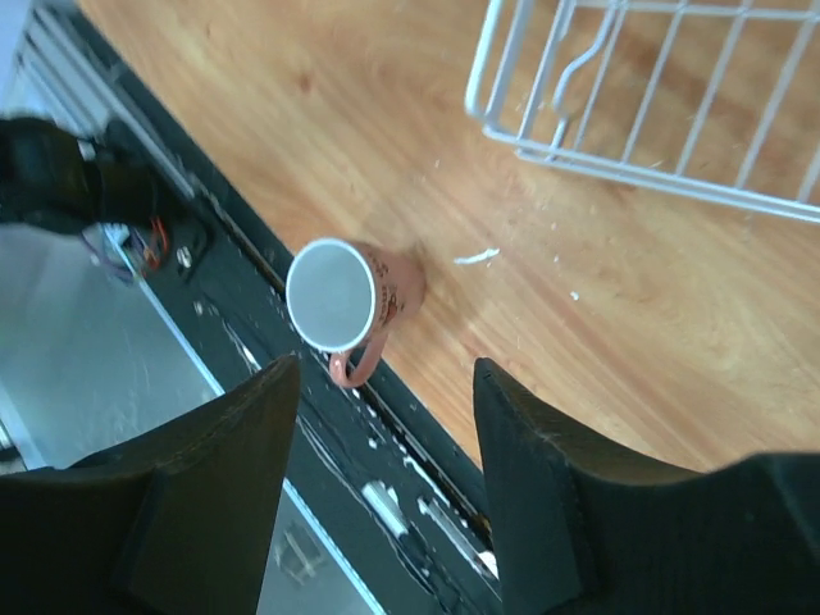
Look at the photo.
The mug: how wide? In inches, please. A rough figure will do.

3 inches

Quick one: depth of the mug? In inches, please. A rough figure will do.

13 inches

